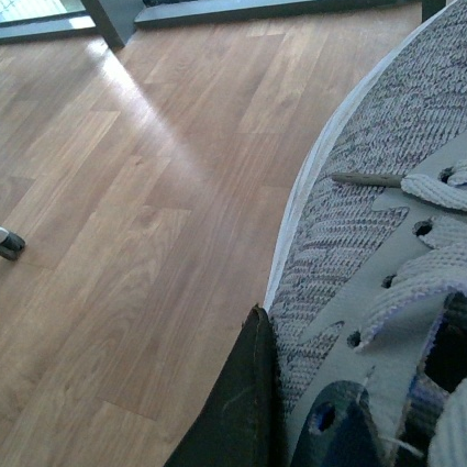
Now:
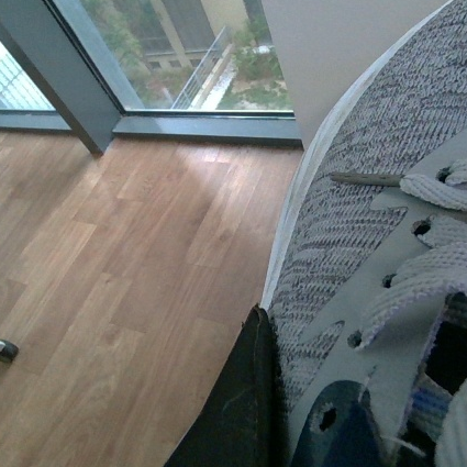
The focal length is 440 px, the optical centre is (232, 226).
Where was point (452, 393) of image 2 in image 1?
on the gripper
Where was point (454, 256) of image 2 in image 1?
on the gripper
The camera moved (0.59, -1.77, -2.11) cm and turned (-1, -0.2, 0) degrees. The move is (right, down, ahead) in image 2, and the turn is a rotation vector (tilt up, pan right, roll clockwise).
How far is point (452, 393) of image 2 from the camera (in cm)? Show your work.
Match in image 1: it moves with the camera, so can't triangulate
Estimated depth ≈ 6.7 cm
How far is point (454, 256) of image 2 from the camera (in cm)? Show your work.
Match in image 1: it moves with the camera, so can't triangulate
Estimated depth ≈ 6.9 cm
